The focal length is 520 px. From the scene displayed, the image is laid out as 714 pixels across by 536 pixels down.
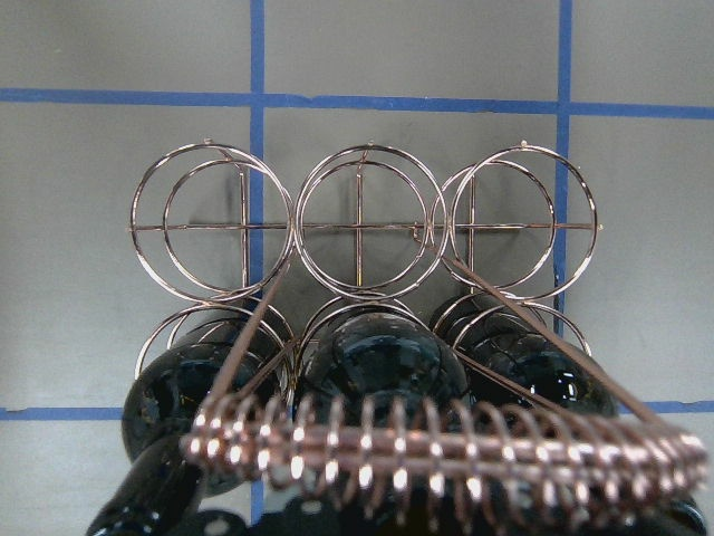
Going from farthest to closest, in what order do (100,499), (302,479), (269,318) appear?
(100,499) > (269,318) > (302,479)

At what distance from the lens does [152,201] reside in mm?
386

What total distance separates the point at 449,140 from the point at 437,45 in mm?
72

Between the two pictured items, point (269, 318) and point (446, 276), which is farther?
point (446, 276)

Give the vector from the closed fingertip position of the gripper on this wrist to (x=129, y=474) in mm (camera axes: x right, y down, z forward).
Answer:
(-89, 10, 11)

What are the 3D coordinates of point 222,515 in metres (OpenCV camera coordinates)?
(-0.030, 0.052, 0.108)

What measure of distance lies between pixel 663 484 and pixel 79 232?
1.316 feet

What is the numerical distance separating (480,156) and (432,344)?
0.793 feet

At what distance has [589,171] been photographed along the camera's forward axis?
40.5 cm

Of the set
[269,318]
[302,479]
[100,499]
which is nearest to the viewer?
[302,479]

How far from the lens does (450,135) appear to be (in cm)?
39.6

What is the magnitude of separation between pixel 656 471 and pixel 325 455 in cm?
5.6

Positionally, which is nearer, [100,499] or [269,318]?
[269,318]

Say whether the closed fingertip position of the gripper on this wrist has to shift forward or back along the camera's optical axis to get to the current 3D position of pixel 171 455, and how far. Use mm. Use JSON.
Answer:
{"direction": "forward", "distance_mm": 20}

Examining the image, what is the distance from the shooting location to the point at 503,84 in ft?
1.300

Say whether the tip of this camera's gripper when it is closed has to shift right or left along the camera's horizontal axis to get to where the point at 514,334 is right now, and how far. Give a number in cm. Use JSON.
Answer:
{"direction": "right", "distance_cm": 7.1}

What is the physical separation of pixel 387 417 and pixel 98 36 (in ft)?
1.196

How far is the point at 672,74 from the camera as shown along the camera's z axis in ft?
1.326

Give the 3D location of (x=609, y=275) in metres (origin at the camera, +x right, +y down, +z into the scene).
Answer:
(0.196, 0.009, 0.411)

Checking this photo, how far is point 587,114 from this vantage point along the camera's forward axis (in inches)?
15.83

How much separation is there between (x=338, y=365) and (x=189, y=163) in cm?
25.6

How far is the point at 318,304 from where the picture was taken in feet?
1.305

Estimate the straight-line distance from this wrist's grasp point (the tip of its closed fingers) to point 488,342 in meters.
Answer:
0.135

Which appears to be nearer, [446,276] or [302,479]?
[302,479]

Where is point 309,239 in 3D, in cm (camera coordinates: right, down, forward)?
(-4.1, -1.9, 39.4)

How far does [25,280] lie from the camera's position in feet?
1.259

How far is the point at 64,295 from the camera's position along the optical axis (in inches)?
15.20
